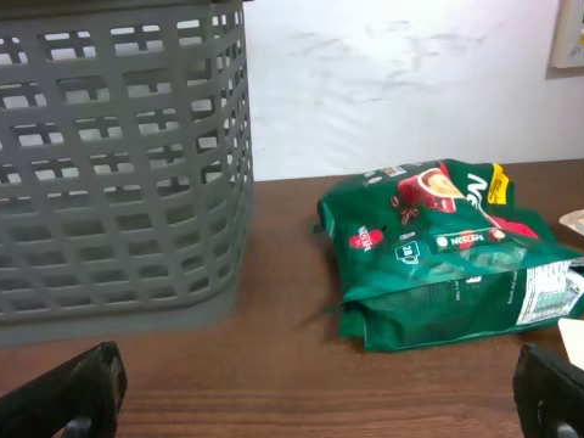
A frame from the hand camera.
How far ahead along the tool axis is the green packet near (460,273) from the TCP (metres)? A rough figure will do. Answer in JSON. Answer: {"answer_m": 0.16}
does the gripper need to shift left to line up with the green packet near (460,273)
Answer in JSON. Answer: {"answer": false}
